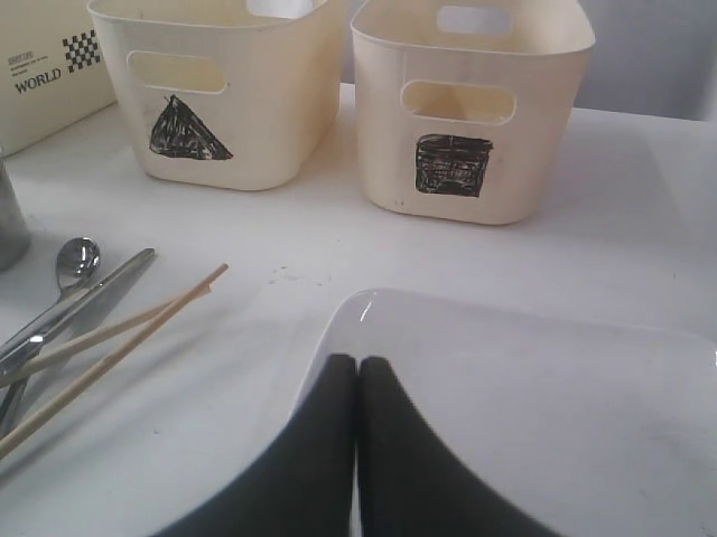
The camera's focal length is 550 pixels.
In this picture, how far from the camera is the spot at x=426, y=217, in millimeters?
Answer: The camera is 486 mm from the spot at x=426, y=217.
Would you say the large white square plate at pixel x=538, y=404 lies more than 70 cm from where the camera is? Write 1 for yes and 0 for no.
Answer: 0
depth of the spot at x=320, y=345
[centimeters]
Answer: Roughly 35.0 cm from the viewpoint.
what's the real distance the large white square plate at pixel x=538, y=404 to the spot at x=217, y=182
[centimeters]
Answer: About 34.0 cm.
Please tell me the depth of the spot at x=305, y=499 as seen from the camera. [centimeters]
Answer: Somewhere near 6.6 cm.
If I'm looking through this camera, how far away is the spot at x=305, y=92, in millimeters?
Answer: Estimated at 490 mm.
